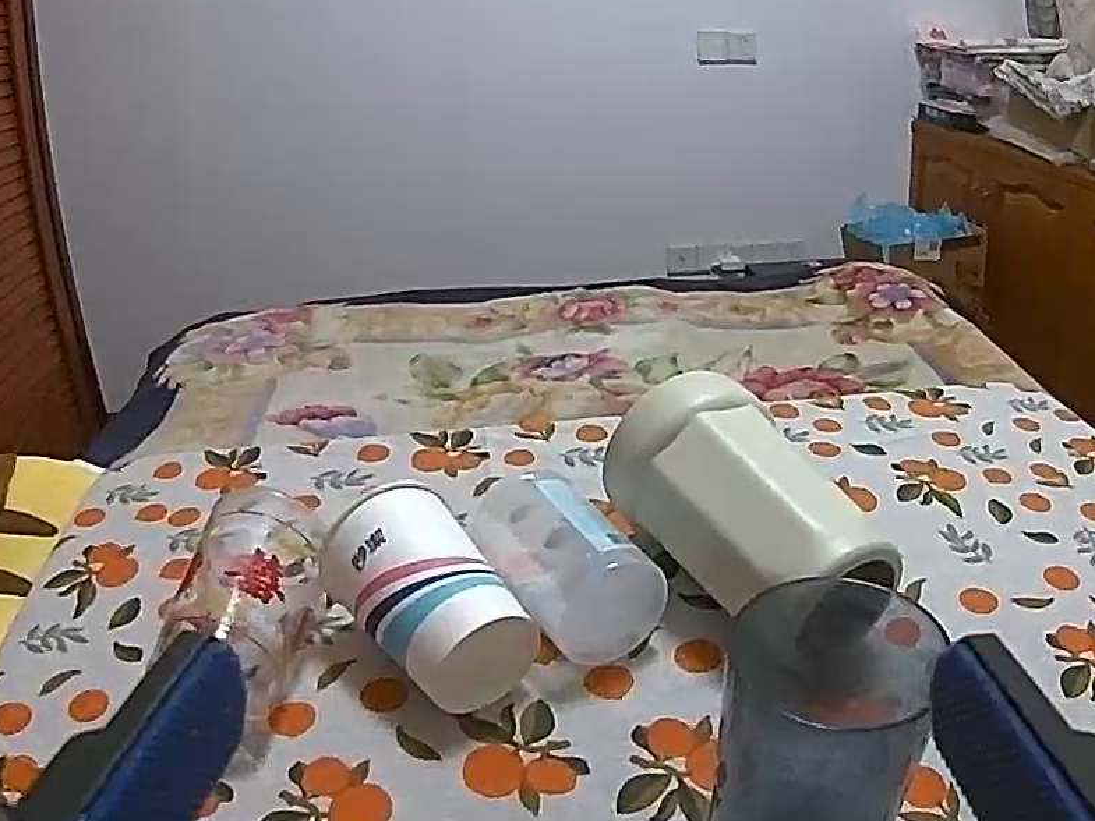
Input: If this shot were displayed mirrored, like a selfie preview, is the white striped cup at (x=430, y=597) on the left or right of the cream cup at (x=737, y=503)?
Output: right
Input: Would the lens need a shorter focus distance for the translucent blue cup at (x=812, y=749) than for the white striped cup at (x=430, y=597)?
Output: yes
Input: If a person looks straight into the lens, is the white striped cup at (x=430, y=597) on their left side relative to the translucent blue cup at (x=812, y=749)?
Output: no
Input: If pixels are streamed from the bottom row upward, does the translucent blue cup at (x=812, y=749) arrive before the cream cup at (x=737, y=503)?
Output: yes
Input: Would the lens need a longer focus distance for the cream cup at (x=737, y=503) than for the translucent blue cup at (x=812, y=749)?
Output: yes
